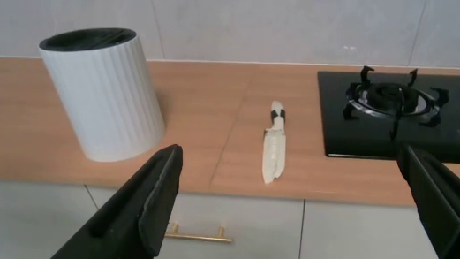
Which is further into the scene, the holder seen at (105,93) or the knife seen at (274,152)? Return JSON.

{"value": "knife"}

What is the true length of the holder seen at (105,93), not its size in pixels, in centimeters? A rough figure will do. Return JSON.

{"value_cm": 23}

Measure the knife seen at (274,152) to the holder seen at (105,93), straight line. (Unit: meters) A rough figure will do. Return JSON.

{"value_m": 0.29}

